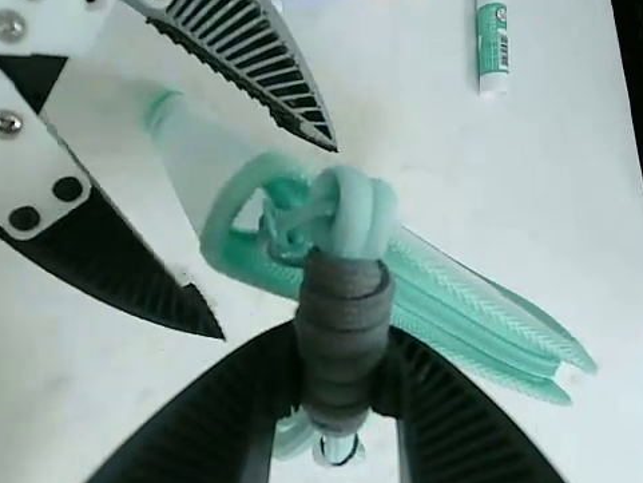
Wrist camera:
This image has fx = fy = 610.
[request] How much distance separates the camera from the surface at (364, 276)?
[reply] That's 12.1 centimetres.
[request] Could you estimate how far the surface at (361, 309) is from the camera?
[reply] Estimated at 11.9 centimetres.
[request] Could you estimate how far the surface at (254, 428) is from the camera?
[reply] Roughly 10.3 centimetres from the viewpoint.
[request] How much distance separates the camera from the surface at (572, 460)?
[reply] It's about 45.0 centimetres away.
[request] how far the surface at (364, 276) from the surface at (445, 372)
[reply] Best guess: 2.4 centimetres.
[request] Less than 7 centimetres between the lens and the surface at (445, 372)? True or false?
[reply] false
